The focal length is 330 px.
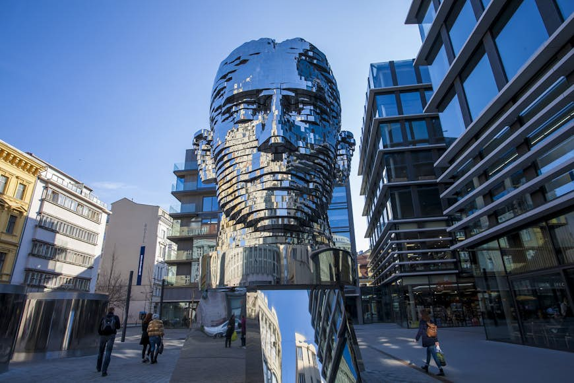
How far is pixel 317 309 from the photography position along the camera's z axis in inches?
91.4

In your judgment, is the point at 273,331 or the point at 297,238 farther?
the point at 297,238

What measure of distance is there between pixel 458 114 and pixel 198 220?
1021 inches

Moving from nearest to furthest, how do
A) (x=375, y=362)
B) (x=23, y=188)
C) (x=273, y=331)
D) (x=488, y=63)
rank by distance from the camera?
1. (x=273, y=331)
2. (x=375, y=362)
3. (x=488, y=63)
4. (x=23, y=188)

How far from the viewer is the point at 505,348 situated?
10.7 metres

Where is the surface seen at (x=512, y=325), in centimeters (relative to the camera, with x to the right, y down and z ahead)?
(810, 481, 1184)

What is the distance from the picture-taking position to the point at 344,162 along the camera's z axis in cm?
388

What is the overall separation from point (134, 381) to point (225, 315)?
4407 millimetres

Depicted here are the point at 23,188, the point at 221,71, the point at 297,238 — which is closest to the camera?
the point at 297,238

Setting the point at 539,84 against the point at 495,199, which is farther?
the point at 495,199

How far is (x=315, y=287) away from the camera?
95.3 inches

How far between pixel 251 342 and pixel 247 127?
6.09ft

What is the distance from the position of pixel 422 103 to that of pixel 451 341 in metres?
18.9

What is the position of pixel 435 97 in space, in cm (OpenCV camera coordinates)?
(685, -433, 1521)

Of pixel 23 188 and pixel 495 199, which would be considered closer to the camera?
pixel 495 199

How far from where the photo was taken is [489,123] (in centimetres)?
1205

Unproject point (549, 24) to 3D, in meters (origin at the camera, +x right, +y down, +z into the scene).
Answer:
(6.91, -4.38, 8.69)

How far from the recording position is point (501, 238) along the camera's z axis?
40.4 ft

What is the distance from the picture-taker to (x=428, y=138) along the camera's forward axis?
1016 inches

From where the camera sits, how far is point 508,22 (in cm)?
1047

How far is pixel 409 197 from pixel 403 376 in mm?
20911

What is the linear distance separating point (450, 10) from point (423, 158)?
13.3m

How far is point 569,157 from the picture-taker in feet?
28.0
